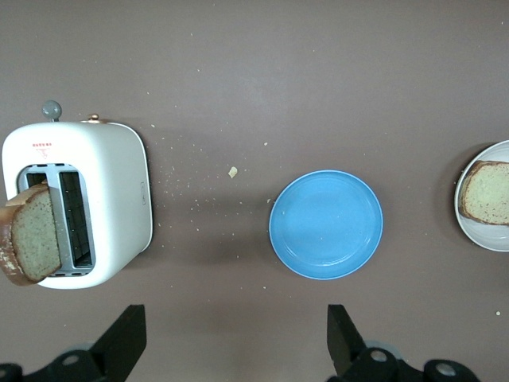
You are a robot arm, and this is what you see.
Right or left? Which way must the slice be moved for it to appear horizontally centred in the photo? right
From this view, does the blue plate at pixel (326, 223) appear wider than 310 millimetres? nope
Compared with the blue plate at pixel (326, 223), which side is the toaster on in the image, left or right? left
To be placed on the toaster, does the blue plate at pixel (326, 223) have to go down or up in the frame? up
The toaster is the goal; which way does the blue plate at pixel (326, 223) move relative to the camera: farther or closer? closer
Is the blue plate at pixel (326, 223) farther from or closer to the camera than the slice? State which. farther
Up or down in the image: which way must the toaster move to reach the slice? down
